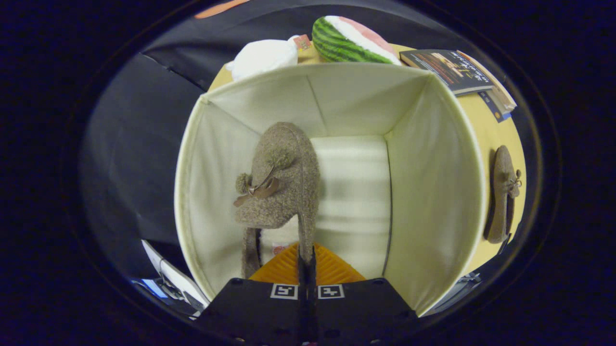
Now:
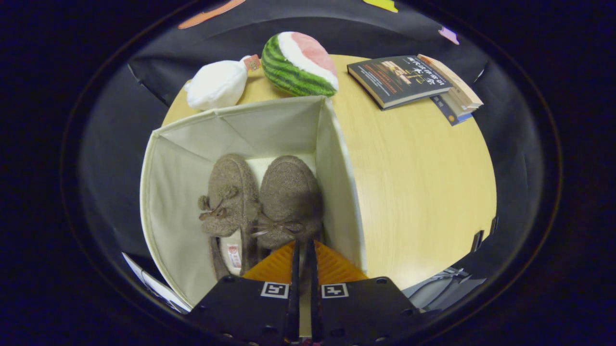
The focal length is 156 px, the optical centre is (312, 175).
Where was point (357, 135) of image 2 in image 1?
hidden
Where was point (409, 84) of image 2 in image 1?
[462, 77]
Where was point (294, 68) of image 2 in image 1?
[357, 48]
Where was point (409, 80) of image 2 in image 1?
[461, 74]
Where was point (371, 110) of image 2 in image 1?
hidden
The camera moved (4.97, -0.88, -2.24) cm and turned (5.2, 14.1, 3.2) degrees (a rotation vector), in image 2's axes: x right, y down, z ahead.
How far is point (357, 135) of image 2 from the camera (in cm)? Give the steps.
In image 1: hidden, so can't triangulate
Depth ≈ 28.4 cm
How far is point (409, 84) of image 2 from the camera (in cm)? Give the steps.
In image 1: (462, 77)
Lens distortion: too large to triangulate
Depth ≈ 24.9 cm
